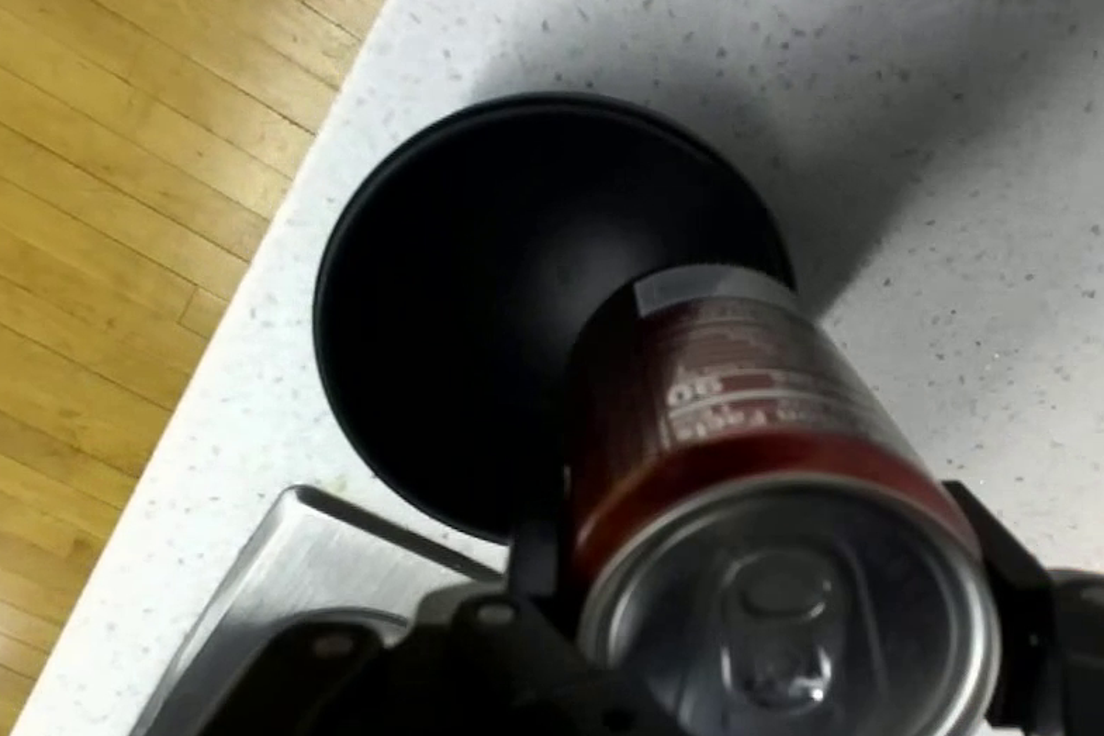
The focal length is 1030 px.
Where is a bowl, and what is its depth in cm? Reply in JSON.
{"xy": [487, 275], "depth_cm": 27.7}
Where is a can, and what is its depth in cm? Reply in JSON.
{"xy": [746, 375], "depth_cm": 15.2}
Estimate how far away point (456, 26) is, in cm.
27.1
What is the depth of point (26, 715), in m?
0.39
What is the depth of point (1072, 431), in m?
0.33
